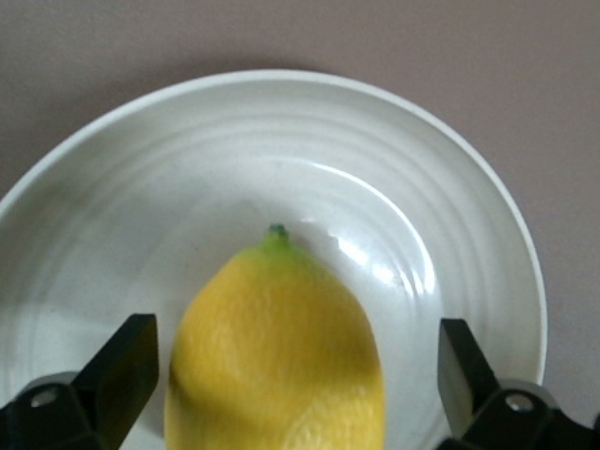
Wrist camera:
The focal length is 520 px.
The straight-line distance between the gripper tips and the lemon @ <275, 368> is 3.4 cm.
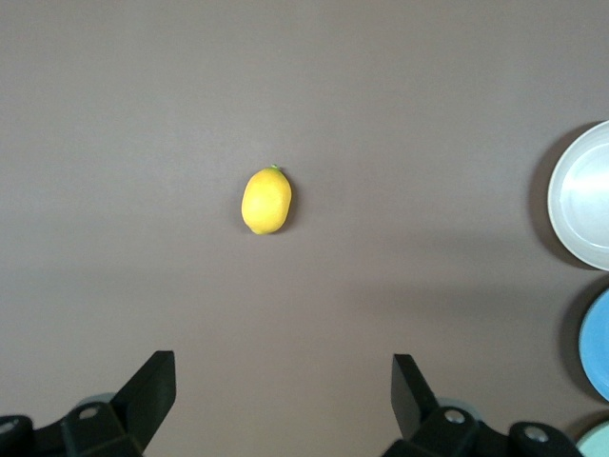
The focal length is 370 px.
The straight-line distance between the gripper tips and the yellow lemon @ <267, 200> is 32.3 cm.
